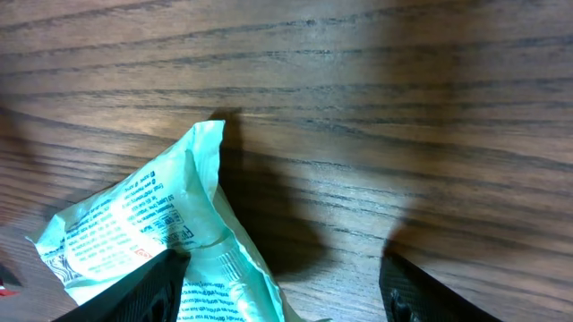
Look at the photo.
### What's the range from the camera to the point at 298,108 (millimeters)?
80 millimeters

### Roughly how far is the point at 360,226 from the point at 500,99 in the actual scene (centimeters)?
5 centimeters

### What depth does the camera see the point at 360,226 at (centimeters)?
9 centimeters

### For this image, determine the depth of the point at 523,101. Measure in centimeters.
6 centimeters

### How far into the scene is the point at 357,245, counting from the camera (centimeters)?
10 centimeters

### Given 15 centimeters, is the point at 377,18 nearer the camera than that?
Yes

